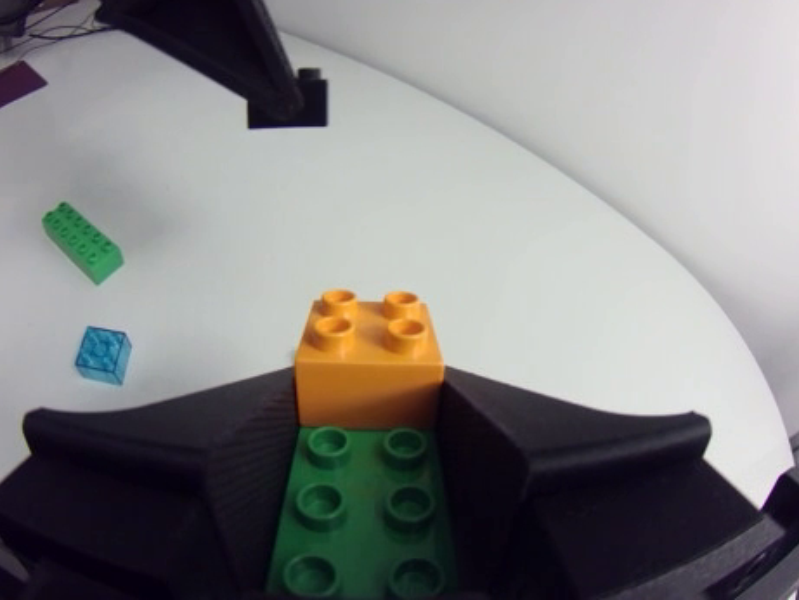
[request] Is the 1.5 centimetres opening of the gripper too small for the orange brick at (371,368)?
Options: Yes | No
[reply] Yes
[request] Given the orange brick at (371,368), is the green brick at (82,241) down or up from it in the picture?
Options: up | down
[reply] up
[request] Compared with the green brick at (82,241), is the orange brick at (371,368) on the right or the left in the picture?
Options: right | left
[reply] right
[request] If the robot picked up the orange brick at (371,368) and carried it to the green brick at (82,241), would that object end up farther from the camera or closer to it than where it started?
Options: closer | farther
[reply] farther
